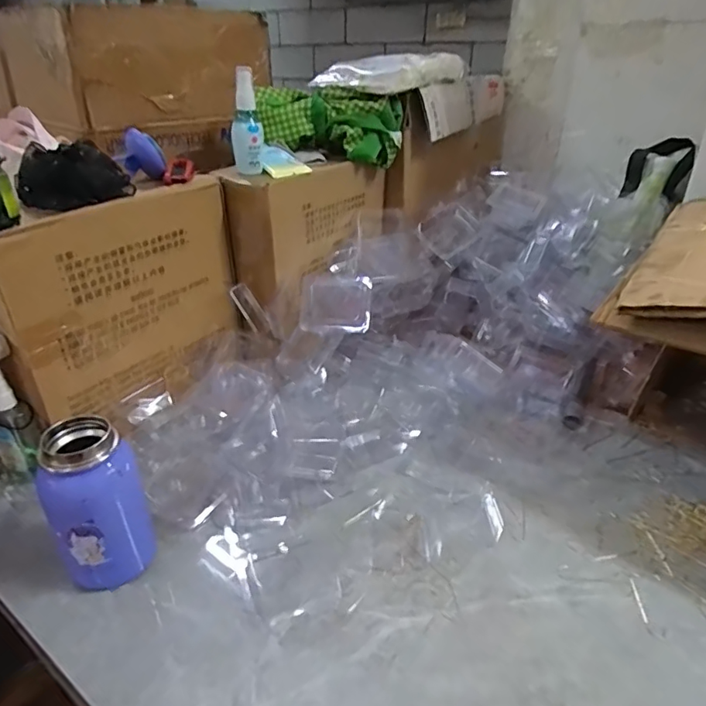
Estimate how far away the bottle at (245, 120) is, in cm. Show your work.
Edge pixels: (246, 65), (246, 175)
Physical size ≈ 13.7 cm
Size in pixels = 175 − 65 = 110 px
Focal length ≈ 520 px
Distance from the camera = focal length × physical size / size in pixels = 520 × 13.7 / 110 = 64.8 cm
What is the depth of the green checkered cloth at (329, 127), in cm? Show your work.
Edge pixels: (256, 109), (402, 133)
Physical size ≈ 21.6 cm
Size in pixels = √((402 − 256)² + (133 − 109)²) = 148 px
Distance from the camera = focal length × physical size / size in pixels = 520 × 21.6 / 148 = 75.9 cm
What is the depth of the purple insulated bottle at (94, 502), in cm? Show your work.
Edge pixels: (65, 419), (121, 585)
Physical size ≈ 14.8 cm
Size in pixels = √((121 − 65)² + (585 − 419)²) = 175 px
Distance from the camera = focal length × physical size / size in pixels = 520 × 14.8 / 175 = 44.0 cm
